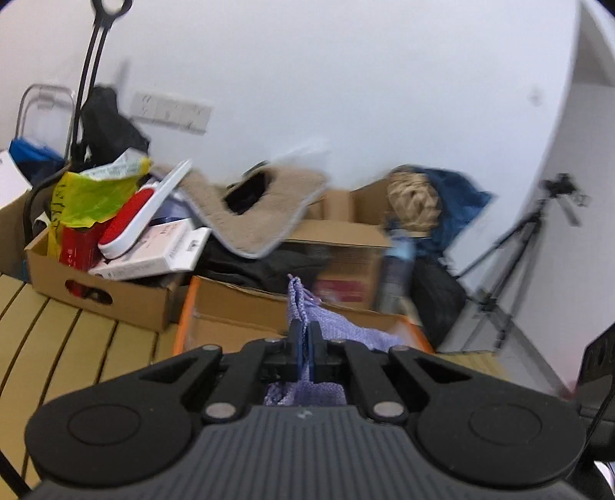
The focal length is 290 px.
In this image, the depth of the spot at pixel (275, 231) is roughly 0.473 m.
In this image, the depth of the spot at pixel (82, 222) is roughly 0.252 m.
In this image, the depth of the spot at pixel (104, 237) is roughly 0.295 m.
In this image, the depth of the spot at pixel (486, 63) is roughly 0.745 m.
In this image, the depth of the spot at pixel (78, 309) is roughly 0.293 m.
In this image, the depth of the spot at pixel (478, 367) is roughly 0.505 m.
